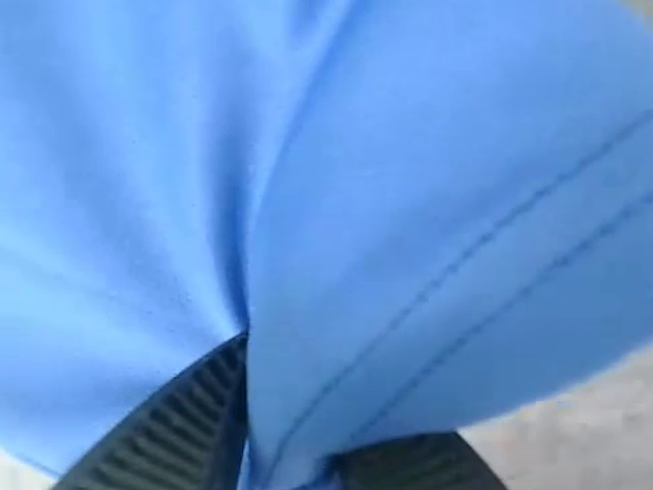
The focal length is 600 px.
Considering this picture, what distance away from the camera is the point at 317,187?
0.124 m

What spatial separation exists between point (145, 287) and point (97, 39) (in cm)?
5.9

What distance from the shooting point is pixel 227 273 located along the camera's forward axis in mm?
145

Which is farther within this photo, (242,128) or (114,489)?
(242,128)

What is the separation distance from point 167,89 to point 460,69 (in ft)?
0.198

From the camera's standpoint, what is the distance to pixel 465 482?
8.9 cm

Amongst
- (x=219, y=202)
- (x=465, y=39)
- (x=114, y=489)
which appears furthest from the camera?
(x=219, y=202)

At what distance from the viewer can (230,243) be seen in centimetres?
14.2

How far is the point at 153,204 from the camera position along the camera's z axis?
14.2 centimetres

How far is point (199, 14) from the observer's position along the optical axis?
0.120 meters

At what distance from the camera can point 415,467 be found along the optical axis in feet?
0.304

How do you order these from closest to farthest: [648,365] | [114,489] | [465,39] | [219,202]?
[114,489] < [465,39] < [219,202] < [648,365]

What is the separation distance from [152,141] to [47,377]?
7.7 centimetres

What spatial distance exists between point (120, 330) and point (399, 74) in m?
0.096

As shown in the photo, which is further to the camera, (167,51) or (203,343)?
(203,343)

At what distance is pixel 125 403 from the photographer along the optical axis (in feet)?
0.555

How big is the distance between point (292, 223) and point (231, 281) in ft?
0.091

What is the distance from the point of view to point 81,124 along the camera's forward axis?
13.4 centimetres

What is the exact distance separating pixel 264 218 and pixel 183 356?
0.050m

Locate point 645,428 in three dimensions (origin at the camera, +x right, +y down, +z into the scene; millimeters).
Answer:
(94, 54, 177)

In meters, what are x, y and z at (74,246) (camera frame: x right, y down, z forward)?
(-0.061, 0.000, 0.148)

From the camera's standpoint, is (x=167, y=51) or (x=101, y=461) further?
(x=167, y=51)

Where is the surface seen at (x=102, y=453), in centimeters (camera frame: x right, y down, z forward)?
(-3.3, 3.1, 9.1)
